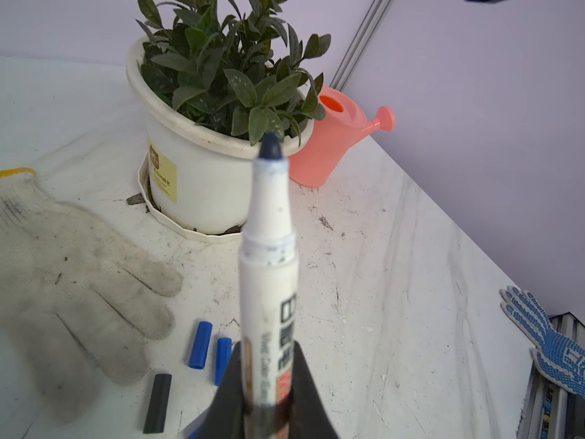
[INFO] farthest of the spot at pixel [214, 383] and the spot at pixel [467, 391]: spot at pixel [467, 391]
[INFO] estimated depth of the spot at pixel [170, 334] (inches): 8.3
[INFO] nearest pick (the spot at pixel [66, 420], the spot at pixel [547, 284]): spot at pixel [66, 420]
[INFO] the spot at pixel [414, 33] z distance from camera (inches): 23.7
[INFO] the spot at pixel [306, 201] distance to camera (inches): 15.8
[INFO] the spot at pixel [467, 391] to the spot at pixel [170, 334] straight line (inches): 14.0
[INFO] 3D distance between the spot at pixel [414, 33] and the spot at pixel [547, 284] (inches): 22.7
